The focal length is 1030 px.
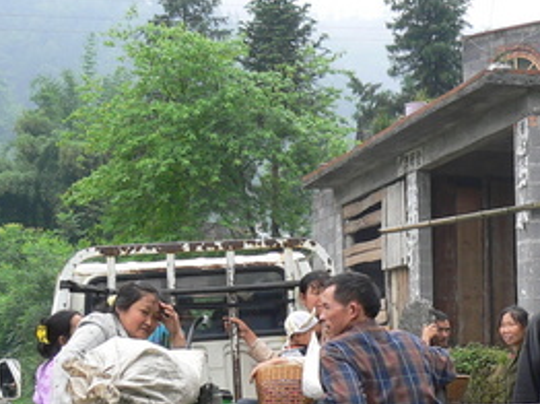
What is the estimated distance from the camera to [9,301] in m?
39.4

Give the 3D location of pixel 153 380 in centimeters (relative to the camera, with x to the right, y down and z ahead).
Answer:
(-44, 67, 388)

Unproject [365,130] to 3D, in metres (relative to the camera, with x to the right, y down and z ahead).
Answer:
(3.35, -2.46, 36.29)

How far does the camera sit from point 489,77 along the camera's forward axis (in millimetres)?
11645

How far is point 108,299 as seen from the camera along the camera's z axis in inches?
308

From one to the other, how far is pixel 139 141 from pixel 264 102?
3.12 meters

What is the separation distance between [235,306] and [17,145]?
153 feet

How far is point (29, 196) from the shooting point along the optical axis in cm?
5084

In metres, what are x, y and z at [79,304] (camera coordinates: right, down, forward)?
(-1.51, 0.81, 8.21)

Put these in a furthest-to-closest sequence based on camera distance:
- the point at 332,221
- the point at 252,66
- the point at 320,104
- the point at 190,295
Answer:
the point at 252,66 → the point at 320,104 → the point at 332,221 → the point at 190,295

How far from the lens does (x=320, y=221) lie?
20876 millimetres

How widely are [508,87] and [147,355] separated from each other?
8744mm

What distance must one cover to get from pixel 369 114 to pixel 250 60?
5026 millimetres

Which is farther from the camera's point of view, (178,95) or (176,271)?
(178,95)

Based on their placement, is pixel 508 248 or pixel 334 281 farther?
pixel 508 248

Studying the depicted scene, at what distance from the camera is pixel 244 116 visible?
24.4 m

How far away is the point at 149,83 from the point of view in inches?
967

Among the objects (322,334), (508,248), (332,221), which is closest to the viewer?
(322,334)

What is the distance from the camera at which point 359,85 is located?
34.4 meters

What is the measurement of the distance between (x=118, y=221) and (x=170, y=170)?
2.41 meters

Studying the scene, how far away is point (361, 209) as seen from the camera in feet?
59.9

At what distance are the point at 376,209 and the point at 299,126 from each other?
23.8ft

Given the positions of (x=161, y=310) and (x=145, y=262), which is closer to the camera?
(x=161, y=310)
